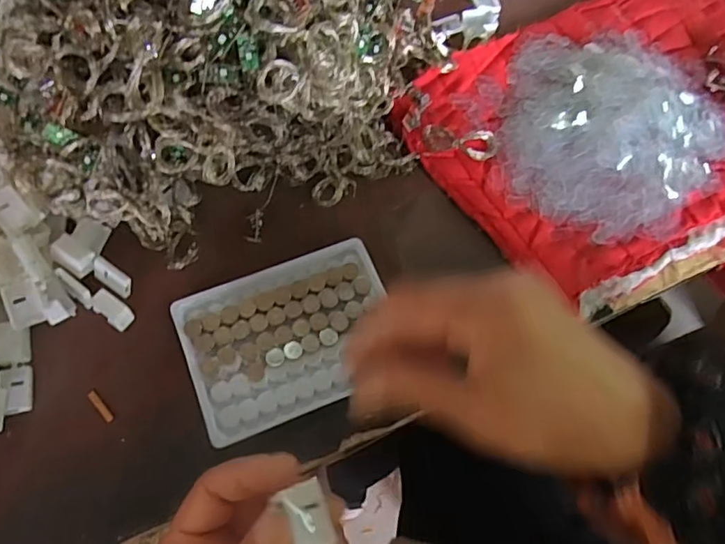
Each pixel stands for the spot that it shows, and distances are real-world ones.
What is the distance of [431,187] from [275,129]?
4.79 inches

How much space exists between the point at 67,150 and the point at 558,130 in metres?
0.326

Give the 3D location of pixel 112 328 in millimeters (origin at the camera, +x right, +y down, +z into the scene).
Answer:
(-158, 36, 337)

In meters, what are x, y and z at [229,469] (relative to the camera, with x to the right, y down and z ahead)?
(-0.059, 0.087, 0.239)

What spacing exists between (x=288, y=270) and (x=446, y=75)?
0.640 ft

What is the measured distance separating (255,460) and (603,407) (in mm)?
143

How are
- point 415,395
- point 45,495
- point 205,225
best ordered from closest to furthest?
point 415,395, point 45,495, point 205,225

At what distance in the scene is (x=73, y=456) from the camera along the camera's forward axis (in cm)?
31.3

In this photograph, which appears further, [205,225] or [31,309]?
[205,225]

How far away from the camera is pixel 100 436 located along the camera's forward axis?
31.8 centimetres

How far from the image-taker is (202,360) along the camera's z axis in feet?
1.092

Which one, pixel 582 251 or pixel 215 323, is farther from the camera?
pixel 582 251

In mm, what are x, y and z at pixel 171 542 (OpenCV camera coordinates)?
(-85, 121, 240)

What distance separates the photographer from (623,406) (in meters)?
0.218

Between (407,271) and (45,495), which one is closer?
(45,495)

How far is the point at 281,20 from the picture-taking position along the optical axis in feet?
0.920

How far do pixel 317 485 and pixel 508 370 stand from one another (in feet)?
0.309

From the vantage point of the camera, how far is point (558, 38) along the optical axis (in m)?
0.448

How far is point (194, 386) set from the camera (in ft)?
1.049

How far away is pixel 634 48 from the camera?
1.469 feet

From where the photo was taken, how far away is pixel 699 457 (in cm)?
20.4

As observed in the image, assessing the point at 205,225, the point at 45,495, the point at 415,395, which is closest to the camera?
the point at 415,395

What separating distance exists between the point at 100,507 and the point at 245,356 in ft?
0.385
